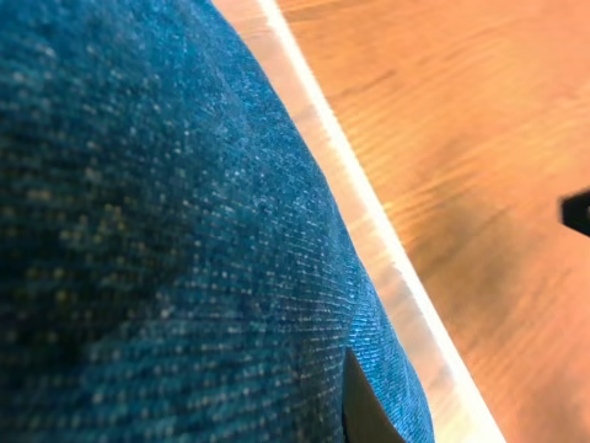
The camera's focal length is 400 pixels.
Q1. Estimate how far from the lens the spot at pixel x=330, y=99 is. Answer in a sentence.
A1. Relative to the camera, the spot at pixel x=330, y=99 sits at a depth of 39.9 centimetres.

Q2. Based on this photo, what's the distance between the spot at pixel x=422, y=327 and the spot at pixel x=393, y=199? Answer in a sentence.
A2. The segment joining the spot at pixel x=422, y=327 and the spot at pixel x=393, y=199 has a length of 12.7 centimetres.

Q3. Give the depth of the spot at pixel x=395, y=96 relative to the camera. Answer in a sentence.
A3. From where the picture was taken, the spot at pixel x=395, y=96 is about 42.8 centimetres away.

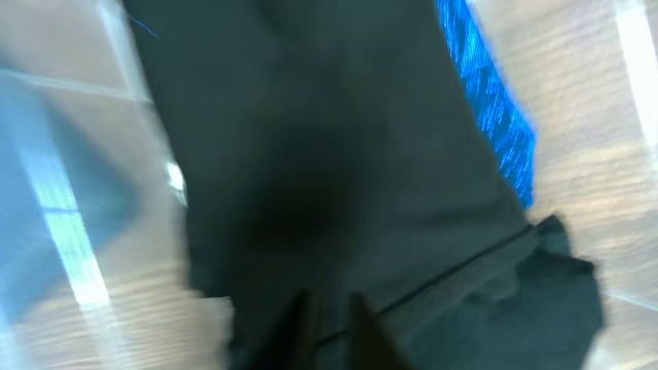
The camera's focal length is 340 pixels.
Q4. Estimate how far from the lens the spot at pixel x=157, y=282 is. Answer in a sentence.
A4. Relative to the camera, the spot at pixel x=157, y=282 sits at a depth of 24.5 centimetres.

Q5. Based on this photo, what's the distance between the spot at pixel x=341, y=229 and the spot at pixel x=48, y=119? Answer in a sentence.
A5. The segment joining the spot at pixel x=341, y=229 and the spot at pixel x=48, y=119 has a length of 22.3 centimetres.

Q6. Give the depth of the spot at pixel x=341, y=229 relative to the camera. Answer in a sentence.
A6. From where the picture was taken, the spot at pixel x=341, y=229 is about 22.5 centimetres away.

